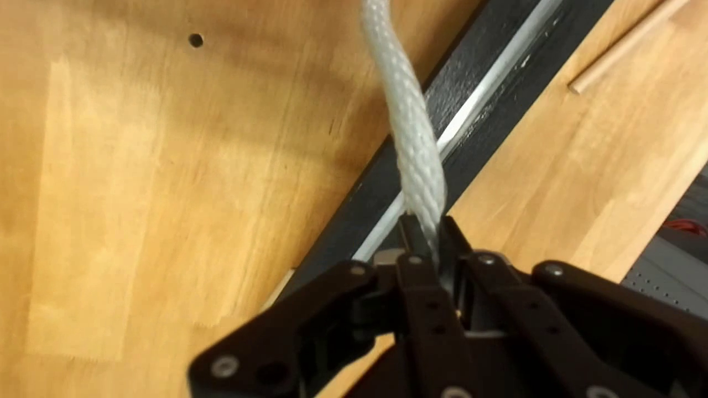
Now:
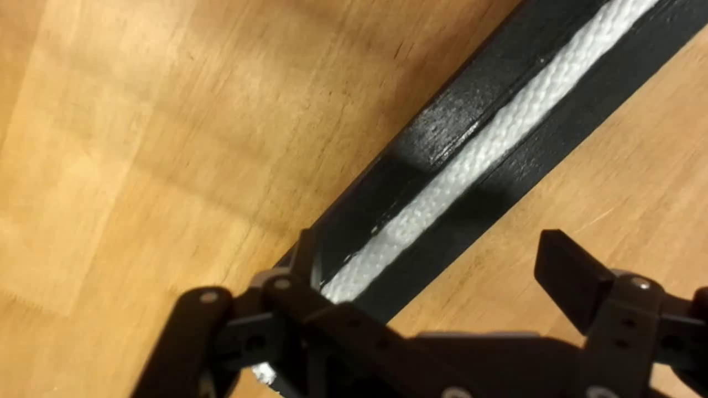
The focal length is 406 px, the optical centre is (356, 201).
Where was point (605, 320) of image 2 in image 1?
on the gripper
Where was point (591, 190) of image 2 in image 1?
[489, 195]
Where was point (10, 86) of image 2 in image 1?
[29, 210]
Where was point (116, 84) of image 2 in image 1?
[116, 192]
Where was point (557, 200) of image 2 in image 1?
[467, 206]
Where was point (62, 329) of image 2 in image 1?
[116, 370]
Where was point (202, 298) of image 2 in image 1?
on the gripper
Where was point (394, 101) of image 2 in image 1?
[335, 163]
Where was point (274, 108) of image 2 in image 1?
[245, 185]
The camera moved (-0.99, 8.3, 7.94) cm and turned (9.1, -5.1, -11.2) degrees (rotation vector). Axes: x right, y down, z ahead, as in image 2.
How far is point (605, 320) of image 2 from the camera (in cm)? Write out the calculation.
Match in image 1: it moves with the camera, so can't triangulate
Depth by eye ≈ 9.2 cm
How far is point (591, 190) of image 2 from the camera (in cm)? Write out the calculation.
Match in image 1: (489, 195)
Lens distortion: small
With the camera's turn undone = (489, 195) rotated by (-9.1, 5.1, 11.2) degrees = (525, 292)
Shift in y = 292 - 190 = 102 px
Pixels from centre = 292 - 201 = 91 px
Depth = (focal length × move down - pixels from centre × move ahead) / shift = (406 × 8.3 - 91 × 7.94) / 102 = (3369.8 - 722.54) / 102 = 2647.26 / 102 = 26.0 cm
